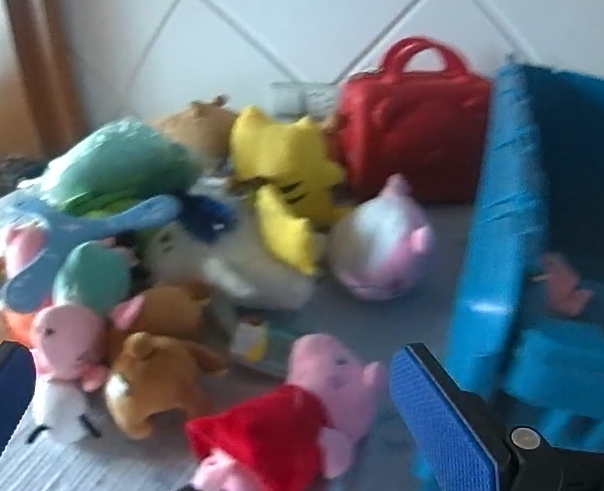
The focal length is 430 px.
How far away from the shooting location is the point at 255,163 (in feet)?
1.904

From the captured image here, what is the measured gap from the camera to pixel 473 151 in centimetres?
70.4

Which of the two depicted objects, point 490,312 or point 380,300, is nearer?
point 490,312

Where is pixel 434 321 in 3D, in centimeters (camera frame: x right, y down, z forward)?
(17.6, 9.9, 54.3)

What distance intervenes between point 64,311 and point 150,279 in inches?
6.24

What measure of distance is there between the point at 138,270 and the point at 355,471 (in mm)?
359

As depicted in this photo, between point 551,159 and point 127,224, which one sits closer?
point 127,224

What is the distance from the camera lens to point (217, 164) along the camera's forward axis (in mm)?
821

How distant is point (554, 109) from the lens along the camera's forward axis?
1.796 feet

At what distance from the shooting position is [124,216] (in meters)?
0.516

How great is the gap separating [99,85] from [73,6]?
256 millimetres

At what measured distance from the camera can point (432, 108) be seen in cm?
66.9

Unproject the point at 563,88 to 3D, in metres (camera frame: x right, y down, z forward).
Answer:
(0.401, -0.217, 0.527)

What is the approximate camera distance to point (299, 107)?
938 millimetres

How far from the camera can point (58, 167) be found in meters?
0.562

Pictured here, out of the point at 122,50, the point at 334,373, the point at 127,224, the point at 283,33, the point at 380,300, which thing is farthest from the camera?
the point at 122,50

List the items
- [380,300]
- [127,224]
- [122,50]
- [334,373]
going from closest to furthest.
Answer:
1. [334,373]
2. [127,224]
3. [380,300]
4. [122,50]

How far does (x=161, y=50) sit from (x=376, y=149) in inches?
25.14

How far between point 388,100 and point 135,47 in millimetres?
715

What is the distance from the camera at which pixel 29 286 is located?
39.5cm

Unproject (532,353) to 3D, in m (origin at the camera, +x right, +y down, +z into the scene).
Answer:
(0.086, 0.039, 0.139)

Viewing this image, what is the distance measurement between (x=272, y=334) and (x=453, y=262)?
31.7 cm

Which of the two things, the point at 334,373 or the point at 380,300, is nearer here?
the point at 334,373
